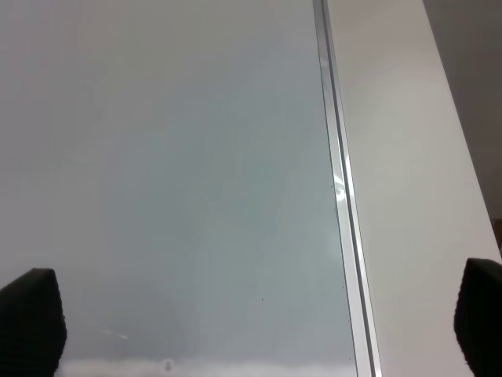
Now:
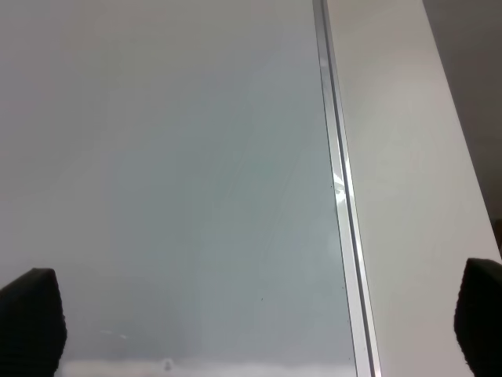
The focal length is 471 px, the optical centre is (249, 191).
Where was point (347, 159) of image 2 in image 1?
[347, 158]
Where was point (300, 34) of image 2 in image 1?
[300, 33]
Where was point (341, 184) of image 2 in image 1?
[341, 183]
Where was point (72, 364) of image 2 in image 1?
[72, 364]
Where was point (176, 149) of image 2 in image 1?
[175, 148]
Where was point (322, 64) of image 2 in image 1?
[322, 64]
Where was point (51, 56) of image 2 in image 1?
[50, 56]
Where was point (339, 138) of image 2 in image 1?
[339, 136]
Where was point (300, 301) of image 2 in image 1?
[300, 301]
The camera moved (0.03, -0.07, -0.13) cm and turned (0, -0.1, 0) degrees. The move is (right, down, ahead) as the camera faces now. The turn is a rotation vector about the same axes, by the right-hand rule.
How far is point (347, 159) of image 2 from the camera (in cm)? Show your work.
Match in image 1: (347, 158)
Lens distortion: small
With the camera's turn undone = (347, 158) rotated by (0, 0.1, 0) degrees = (348, 158)
Disparity in x = 348 - 347 = 1 px, too small to triangulate
Depth ≈ 45.3 cm
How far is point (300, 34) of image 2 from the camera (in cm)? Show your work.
Match in image 1: (300, 33)
Lens distortion: small
With the camera's turn undone = (300, 33) rotated by (0, 0.1, 0) degrees = (301, 33)
Disparity in x = 301 - 300 = 1 px, too small to triangulate
Depth ≈ 55.8 cm
